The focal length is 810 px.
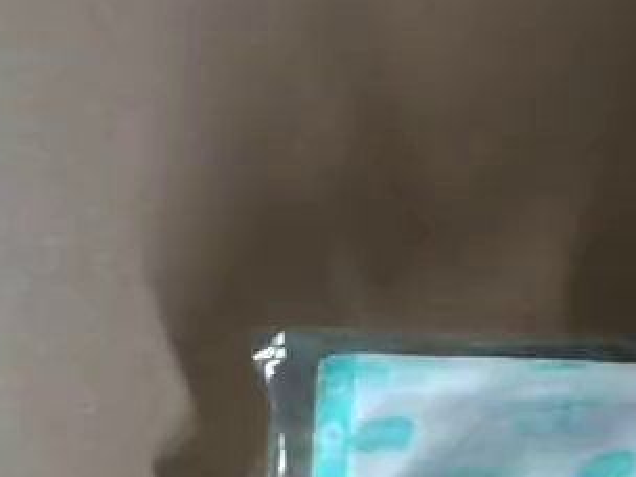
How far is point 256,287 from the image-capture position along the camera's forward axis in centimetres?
14.2

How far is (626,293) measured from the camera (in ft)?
0.478

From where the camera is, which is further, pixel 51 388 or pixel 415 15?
pixel 51 388

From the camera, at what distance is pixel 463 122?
0.132 m

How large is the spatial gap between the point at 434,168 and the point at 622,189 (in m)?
0.033

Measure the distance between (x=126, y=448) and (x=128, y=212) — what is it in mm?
49

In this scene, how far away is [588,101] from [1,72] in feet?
0.306

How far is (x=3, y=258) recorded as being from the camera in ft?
0.451

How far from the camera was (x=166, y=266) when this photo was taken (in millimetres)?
139

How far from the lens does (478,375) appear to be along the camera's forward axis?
0.150 m

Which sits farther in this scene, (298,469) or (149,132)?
(298,469)

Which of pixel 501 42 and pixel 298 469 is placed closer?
pixel 501 42

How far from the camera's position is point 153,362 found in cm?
14.7

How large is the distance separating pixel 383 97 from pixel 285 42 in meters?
0.018

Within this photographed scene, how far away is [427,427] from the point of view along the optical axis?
154 mm

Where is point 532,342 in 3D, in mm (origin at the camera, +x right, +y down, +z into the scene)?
(39, 19, 149)

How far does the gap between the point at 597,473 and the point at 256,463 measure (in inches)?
2.68

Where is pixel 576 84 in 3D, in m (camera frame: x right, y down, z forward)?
(0.041, -0.024, 0.131)

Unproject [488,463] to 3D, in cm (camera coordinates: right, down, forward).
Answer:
(3.4, 4.4, 15.8)

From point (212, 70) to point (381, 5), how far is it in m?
0.028

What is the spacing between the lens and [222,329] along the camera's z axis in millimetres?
145
